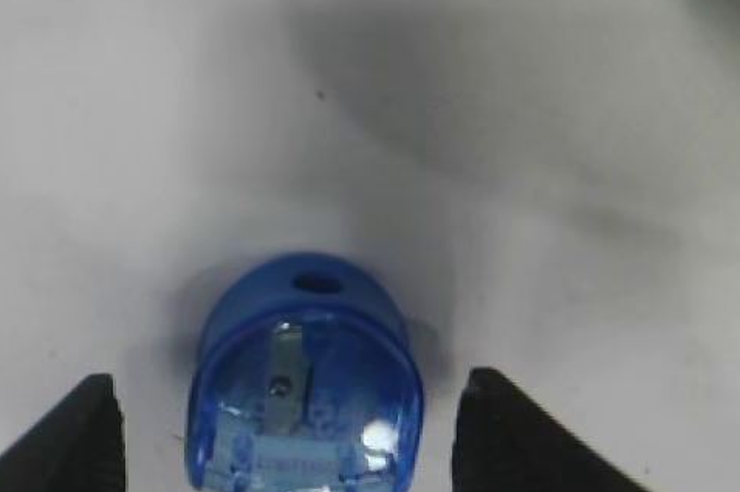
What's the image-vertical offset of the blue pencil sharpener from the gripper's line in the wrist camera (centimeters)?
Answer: down: 0.2 centimetres
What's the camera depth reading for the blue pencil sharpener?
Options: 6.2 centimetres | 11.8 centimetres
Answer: 11.8 centimetres
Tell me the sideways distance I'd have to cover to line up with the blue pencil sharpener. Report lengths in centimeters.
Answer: right: 0.3 centimetres
